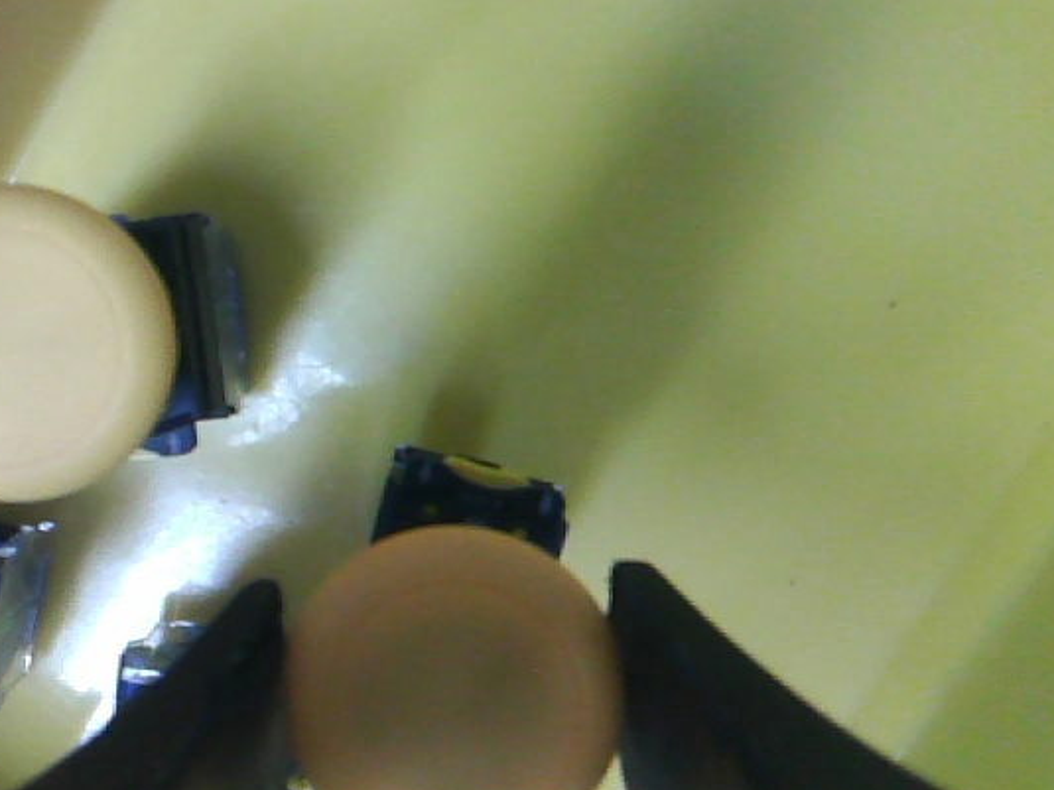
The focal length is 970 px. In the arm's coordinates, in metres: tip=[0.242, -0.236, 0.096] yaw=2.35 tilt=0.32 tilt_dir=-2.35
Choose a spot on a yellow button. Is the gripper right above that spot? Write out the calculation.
Yellow button: at (12, 335)
Where the gripper would land: (462, 649)
Gap right in the picture: about -0.053 m
Gap up in the picture: about 0.039 m
Picture right, in the arm's axes = (cos(yaw), sin(yaw)) = (cos(2.35), sin(2.35)) = (-0.703, 0.711)
Picture up, in the arm's axes = (-sin(yaw), cos(yaw)) = (-0.711, -0.703)
Move = gap right * picture right + gap up * picture up = -0.053 * (-0.703, 0.711) + 0.039 * (-0.711, -0.703) = (0.010, -0.065) m
New position = tip + move = (0.242, -0.236) + (0.010, -0.065) = (0.252, -0.301) m
Distance to move = sqrt(0.010^2 + (-0.065)^2) = 0.066 m
Lined up (within 0.02 m)? 0.066 >= 0.02, so no
